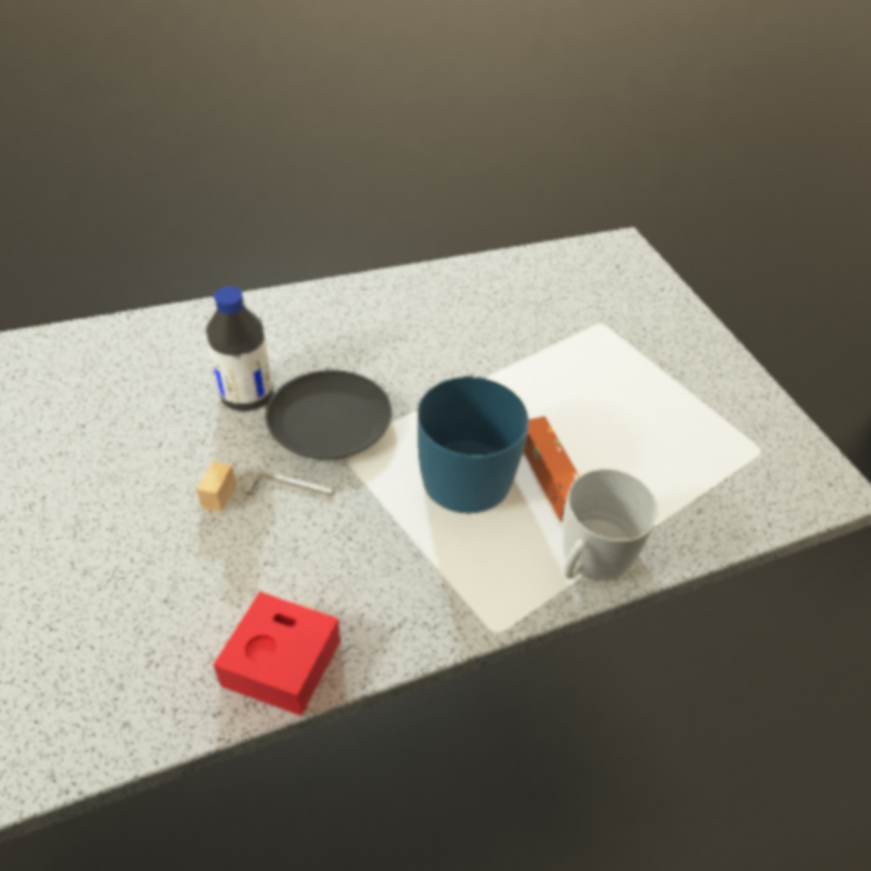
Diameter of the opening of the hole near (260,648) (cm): 2.7
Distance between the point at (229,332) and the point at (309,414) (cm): 13.5
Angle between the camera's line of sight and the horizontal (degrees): 47
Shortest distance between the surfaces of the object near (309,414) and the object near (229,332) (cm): 0.9
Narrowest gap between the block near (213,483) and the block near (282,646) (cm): 13.6
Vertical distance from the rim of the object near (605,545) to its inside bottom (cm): 7.9
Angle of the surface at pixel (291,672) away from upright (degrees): 90
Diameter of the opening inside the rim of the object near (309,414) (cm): 13.8
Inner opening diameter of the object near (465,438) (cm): 11.5
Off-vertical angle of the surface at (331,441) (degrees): 90
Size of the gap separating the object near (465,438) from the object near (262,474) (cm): 9.6
